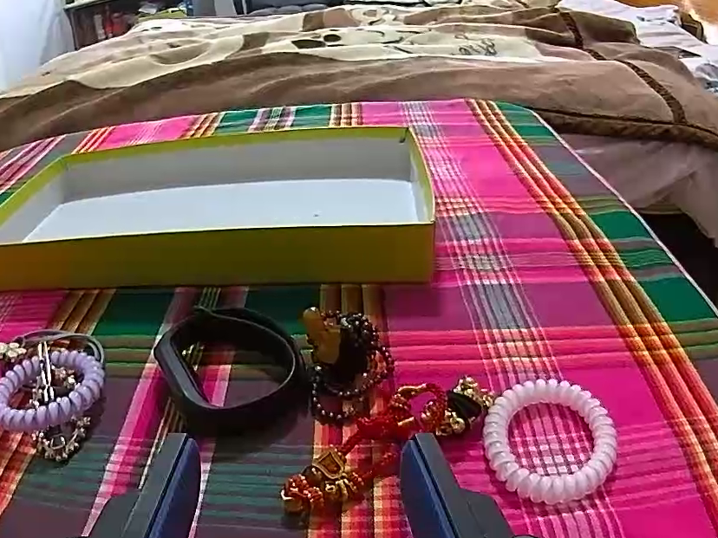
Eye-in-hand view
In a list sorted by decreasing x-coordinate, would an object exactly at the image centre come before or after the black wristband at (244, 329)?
before
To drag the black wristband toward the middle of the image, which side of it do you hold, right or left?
right
